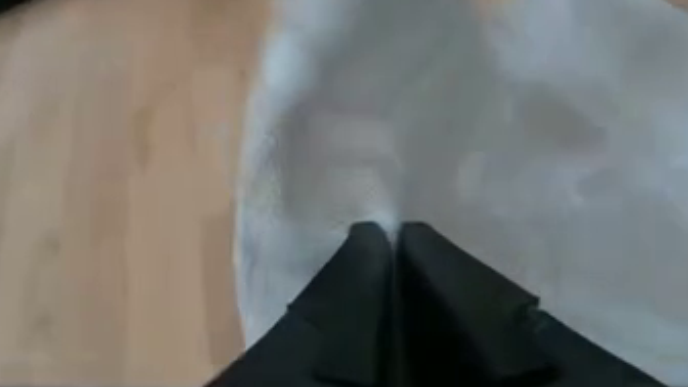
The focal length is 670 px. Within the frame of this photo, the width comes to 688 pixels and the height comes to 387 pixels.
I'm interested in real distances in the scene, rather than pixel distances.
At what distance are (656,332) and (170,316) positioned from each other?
0.230 metres

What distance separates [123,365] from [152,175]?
11.7 cm

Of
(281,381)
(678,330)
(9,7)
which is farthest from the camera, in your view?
(9,7)

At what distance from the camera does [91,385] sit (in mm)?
343

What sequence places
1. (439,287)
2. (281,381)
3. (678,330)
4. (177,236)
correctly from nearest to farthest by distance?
(281,381)
(439,287)
(678,330)
(177,236)

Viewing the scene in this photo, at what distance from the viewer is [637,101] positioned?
0.909 feet

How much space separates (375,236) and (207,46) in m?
0.380

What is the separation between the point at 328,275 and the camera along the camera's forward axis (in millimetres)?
85

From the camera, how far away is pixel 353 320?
0.238 ft

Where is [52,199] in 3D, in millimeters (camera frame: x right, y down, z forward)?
(-189, 4, 426)

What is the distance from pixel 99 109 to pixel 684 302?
37.8cm

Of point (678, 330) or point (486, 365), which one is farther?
point (678, 330)

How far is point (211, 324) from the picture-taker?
336mm

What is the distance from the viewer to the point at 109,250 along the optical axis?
0.386 metres

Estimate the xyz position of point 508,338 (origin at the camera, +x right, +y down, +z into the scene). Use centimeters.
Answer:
(1.7, 1.5, 6.9)

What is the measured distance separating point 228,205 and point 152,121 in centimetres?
10.1

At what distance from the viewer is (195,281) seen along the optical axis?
35.4cm

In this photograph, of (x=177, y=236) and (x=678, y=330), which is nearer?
(x=678, y=330)

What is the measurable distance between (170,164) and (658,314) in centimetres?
28.2

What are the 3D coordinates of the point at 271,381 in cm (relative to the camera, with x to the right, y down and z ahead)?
(-0.7, 1.7, 6.0)

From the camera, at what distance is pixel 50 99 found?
0.483m

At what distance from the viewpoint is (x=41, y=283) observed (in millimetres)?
390

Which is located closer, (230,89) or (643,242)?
(643,242)
